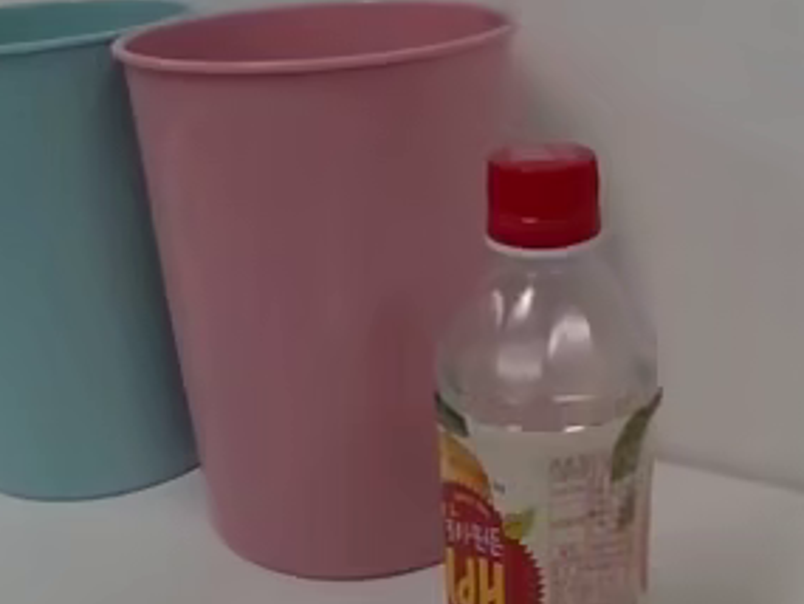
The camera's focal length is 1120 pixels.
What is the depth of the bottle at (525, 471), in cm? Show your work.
True size ~ 6.1 cm
Opposite edges: (441, 471), (650, 471)
Size in the image = 650 - 441 = 209 px
Distance from the camera = focal length * true size / size in the image = 1120 * 6.1 / 209 = 32.7 cm
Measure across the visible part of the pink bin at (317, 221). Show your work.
True size ~ 26.4 cm
Opposite edges: (312, 8), (352, 574)
Size in the image = sqrt((352 - 312)**2 + (574 - 8)**2) = 567 px
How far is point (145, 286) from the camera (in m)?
0.519
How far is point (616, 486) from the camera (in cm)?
31.8
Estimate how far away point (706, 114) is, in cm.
48.2
